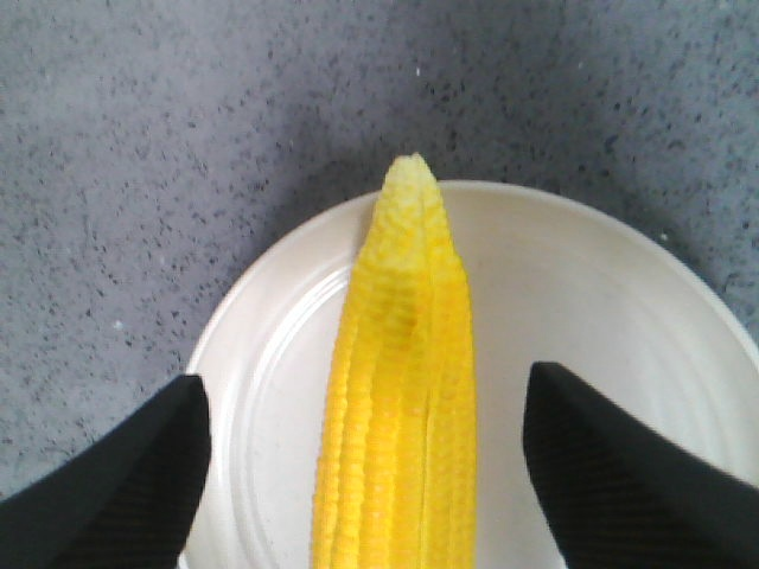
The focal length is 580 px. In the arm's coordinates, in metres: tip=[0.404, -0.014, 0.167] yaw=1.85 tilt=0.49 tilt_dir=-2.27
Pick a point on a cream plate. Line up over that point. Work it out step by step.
Cream plate: pixel (573, 289)
Spot straight below the gripper: (407, 372)
Offset right in the picture ≈ 0.046 m
Offset up in the picture ≈ 0.022 m
Picture right, in the arm's axes = (cos(yaw), sin(yaw)) = (cos(1.85), sin(1.85)) = (-0.276, 0.961)
Picture up, in the arm's axes = (-sin(yaw), cos(yaw)) = (-0.961, -0.276)
Move = offset right × picture right + offset up × picture up = 0.046 × (-0.276, 0.961) + 0.022 × (-0.961, -0.276) = (-0.034, 0.038) m
New position = tip + move = (0.404, -0.014) + (-0.034, 0.038) = (0.370, 0.024) m
Length of the move = √((-0.034)² + 0.038²) = 0.051 m
Lined up before moving (within 0.02 m)? 0.051 ≥ 0.02, so no
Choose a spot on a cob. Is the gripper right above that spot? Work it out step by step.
Cob: pixel (394, 498)
Spot straight below the gripper: (407, 372)
Offset right in the picture ≈ -0.003 m
Offset up in the picture ≈ -0.033 m
Picture right, in the arm's axes = (cos(yaw), sin(yaw)) = (cos(1.85), sin(1.85)) = (-0.276, 0.961)
Picture up, in the arm's axes = (-sin(yaw), cos(yaw)) = (-0.961, -0.276)
Move = offset right × picture right + offset up × picture up = -0.003 × (-0.276, 0.961) + (-0.033) × (-0.961, -0.276) = (0.033, 0.006) m
New position = tip + move = (0.404, -0.014) + (0.033, 0.006) = (0.437, -0.008) m
Length of the move = √(0.033² + 0.006²) = 0.034 m
Lined up (within 0.02 m)? 0.034 ≥ 0.02, so no
